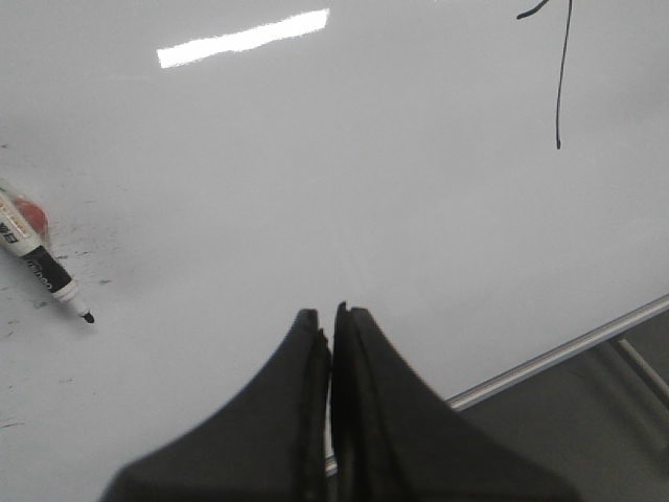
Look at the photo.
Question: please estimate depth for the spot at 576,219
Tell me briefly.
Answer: The spot at 576,219 is at a depth of 0.468 metres.

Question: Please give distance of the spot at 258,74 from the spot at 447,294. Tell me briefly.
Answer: The distance of the spot at 258,74 from the spot at 447,294 is about 0.239 metres.

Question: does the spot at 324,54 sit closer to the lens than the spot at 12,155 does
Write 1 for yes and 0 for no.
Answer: 0

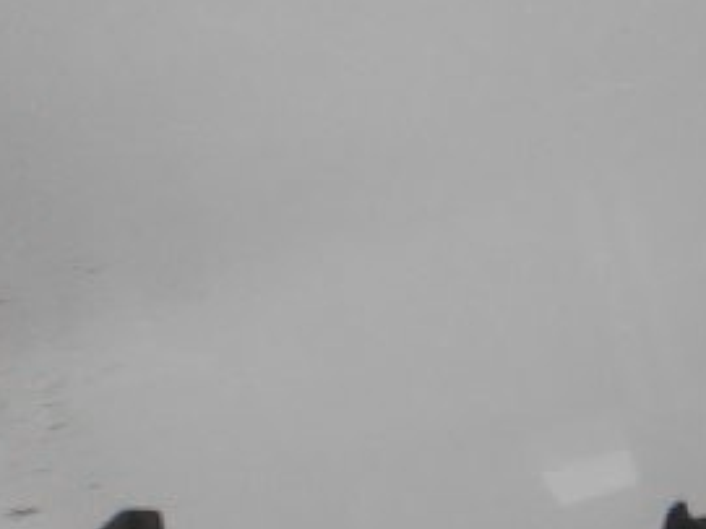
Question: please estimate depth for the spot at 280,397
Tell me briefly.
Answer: The spot at 280,397 is at a depth of 0.314 metres.

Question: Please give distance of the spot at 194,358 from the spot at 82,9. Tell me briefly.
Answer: The distance of the spot at 194,358 from the spot at 82,9 is about 0.085 metres.

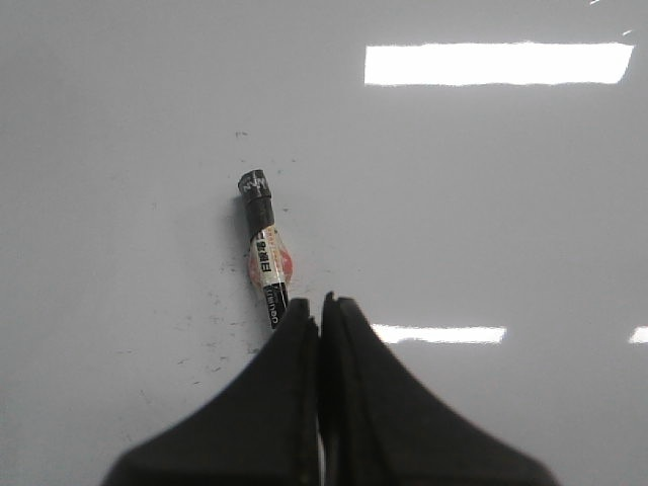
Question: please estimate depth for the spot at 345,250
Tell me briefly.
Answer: The spot at 345,250 is at a depth of 0.356 metres.

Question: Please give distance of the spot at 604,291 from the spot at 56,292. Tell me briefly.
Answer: The distance of the spot at 604,291 from the spot at 56,292 is about 0.381 metres.

